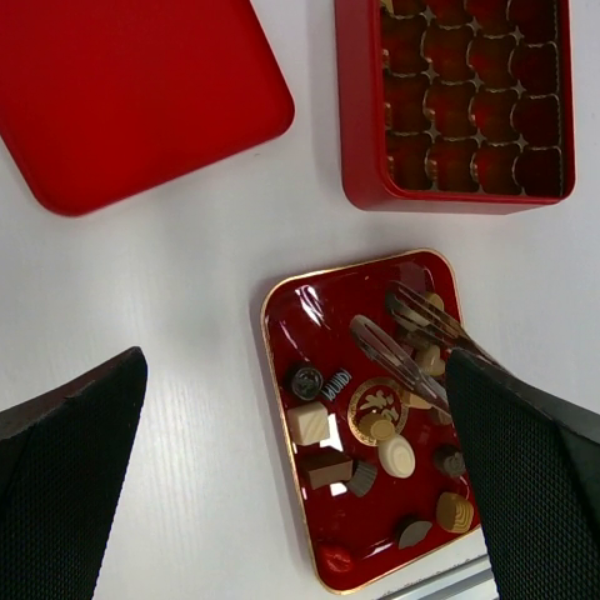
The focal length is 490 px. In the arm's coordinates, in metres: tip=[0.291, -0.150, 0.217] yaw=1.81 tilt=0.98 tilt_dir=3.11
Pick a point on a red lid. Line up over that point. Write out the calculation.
Red lid: at (111, 96)
Going straight down, the gripper lands at: (188, 343)
Offset right in the picture ≈ -0.052 m
Offset up in the picture ≈ 0.158 m
Picture right, in the arm's axes = (cos(yaw), sin(yaw)) = (cos(1.81), sin(1.81)) = (-0.237, 0.972)
Picture up, in the arm's axes = (-sin(yaw), cos(yaw)) = (-0.972, -0.237)
Move = offset right × picture right + offset up × picture up = -0.052 × (-0.237, 0.972) + 0.158 × (-0.972, -0.237) = (-0.141, -0.088) m
Goal = tip + move = (0.291, -0.150) + (-0.141, -0.088) = (0.150, -0.238) m
Distance to move = √((-0.141)² + (-0.088)²) = 0.166 m
Lined up before the move (within 0.02 m)? 0.166 ≥ 0.02, so no
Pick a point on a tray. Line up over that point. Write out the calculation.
Tray: at (456, 86)
Going straight down, the gripper lands at: (188, 343)
Offset right in the picture ≈ 0.187 m
Offset up in the picture ≈ 0.189 m
Picture right, in the arm's axes = (cos(yaw), sin(yaw)) = (cos(1.81), sin(1.81)) = (-0.237, 0.972)
Picture up, in the arm's axes = (-sin(yaw), cos(yaw)) = (-0.972, -0.237)
Move = offset right × picture right + offset up × picture up = 0.187 × (-0.237, 0.972) + 0.189 × (-0.972, -0.237) = (-0.228, 0.137) m
Goal = tip + move = (0.291, -0.150) + (-0.228, 0.137) = (0.063, -0.013) m
Distance to move = √((-0.228)² + 0.137²) = 0.266 m
Lined up before the move (within 0.02 m)? 0.266 ≥ 0.02, so no
